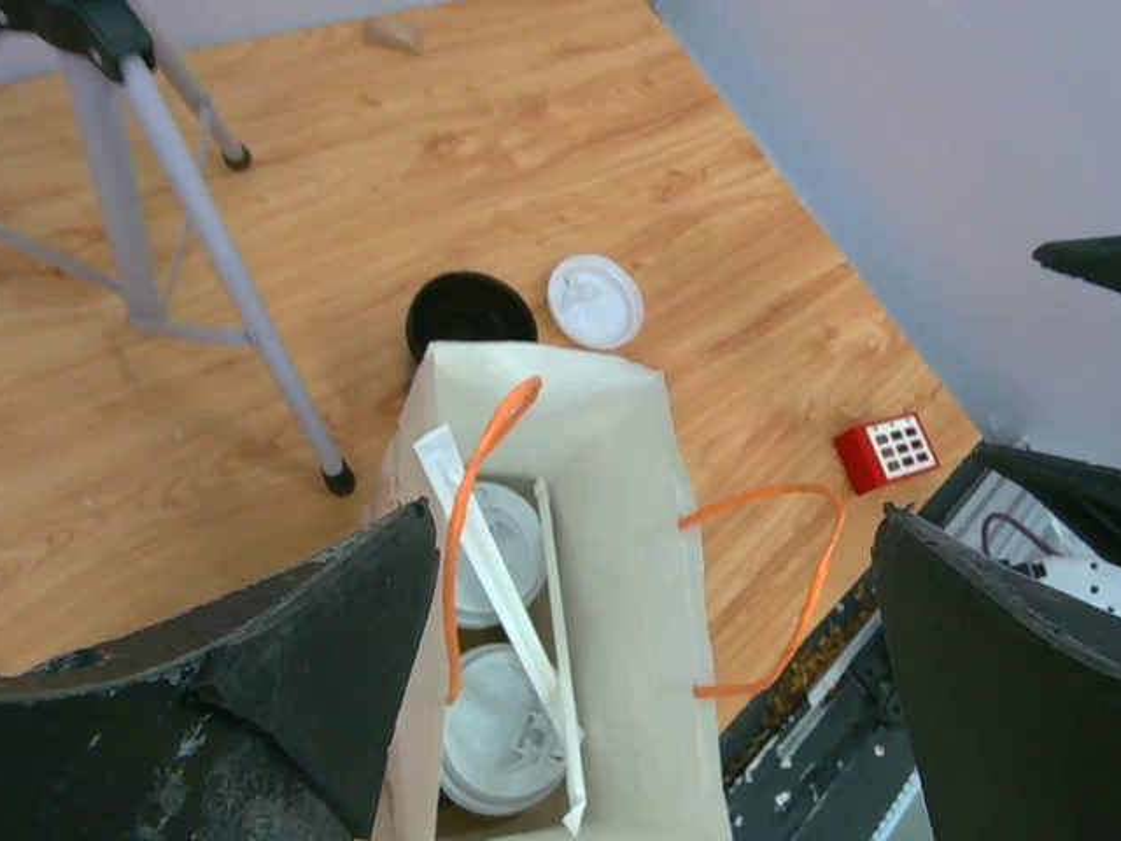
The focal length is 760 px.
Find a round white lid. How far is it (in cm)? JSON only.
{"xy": [594, 296], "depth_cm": 69.8}
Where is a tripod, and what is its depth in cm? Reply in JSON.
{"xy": [109, 39], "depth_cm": 28.6}
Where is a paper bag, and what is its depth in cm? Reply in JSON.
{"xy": [594, 442], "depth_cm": 42.2}
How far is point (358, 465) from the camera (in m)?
0.552
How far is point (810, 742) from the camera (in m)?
0.632
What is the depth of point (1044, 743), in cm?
8.3
